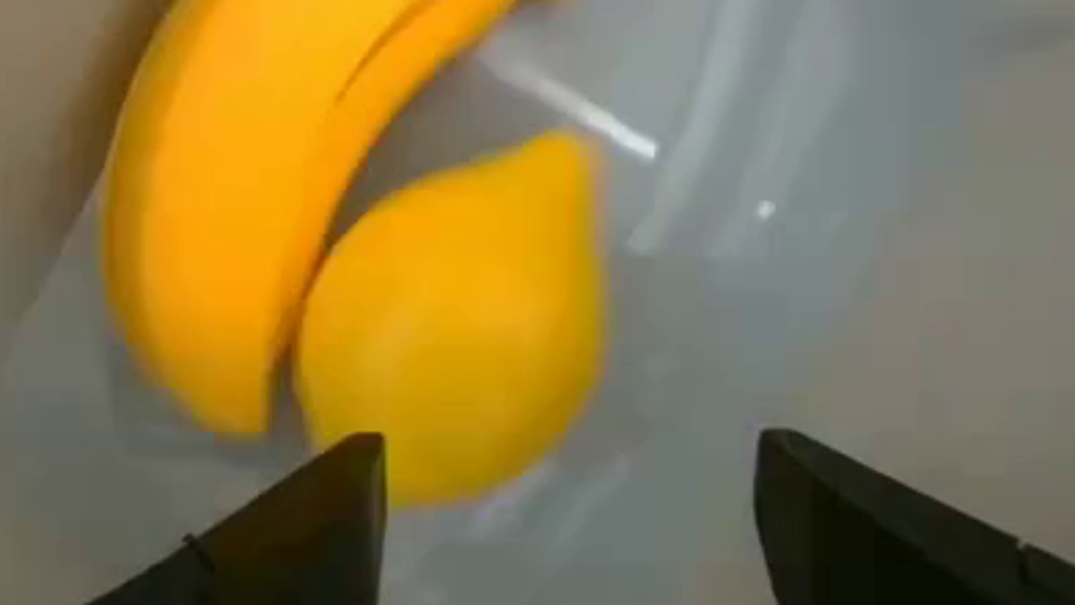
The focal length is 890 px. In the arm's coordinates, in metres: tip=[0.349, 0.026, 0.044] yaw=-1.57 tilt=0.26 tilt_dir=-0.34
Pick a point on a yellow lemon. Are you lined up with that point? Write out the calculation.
Yellow lemon: at (457, 328)
Going straight down, the gripper lands at: (551, 440)
Error right in the picture ≈ -0.013 m
Error up in the picture ≈ 0.016 m
Picture right, in the arm's axes = (cos(yaw), sin(yaw)) = (cos(-1.57), sin(-1.57)) = (0.001, -1.000)
Picture up, in the arm's axes = (-sin(yaw), cos(yaw)) = (1.000, 0.001)
Move = error right × picture right + error up × picture up = -0.013 × (0.001, -1.000) + 0.016 × (1.000, 0.001) = (0.016, 0.013) m
Target = tip + move = (0.349, 0.026) + (0.016, 0.013) = (0.365, 0.039) m
Distance to move = √(0.016² + 0.013²) = 0.021 m
Lined up (within 0.02 m)? 0.021 ≥ 0.02, so no
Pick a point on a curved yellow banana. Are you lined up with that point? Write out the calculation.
Curved yellow banana: at (287, 119)
Going straight down, the gripper lands at: (551, 440)
Error right in the picture ≈ -0.035 m
Error up in the picture ≈ 0.043 m
Picture right, in the arm's axes = (cos(yaw), sin(yaw)) = (cos(-1.57), sin(-1.57)) = (0.001, -1.000)
Picture up, in the arm's axes = (-sin(yaw), cos(yaw)) = (1.000, 0.001)
Move = error right × picture right + error up × picture up = -0.035 × (0.001, -1.000) + 0.043 × (1.000, 0.001) = (0.043, 0.035) m
Target = tip + move = (0.349, 0.026) + (0.043, 0.035) = (0.392, 0.061) m
Distance to move = √(0.043² + 0.035²) = 0.055 m
Lined up (within 0.02 m)? 0.055 ≥ 0.02, so no
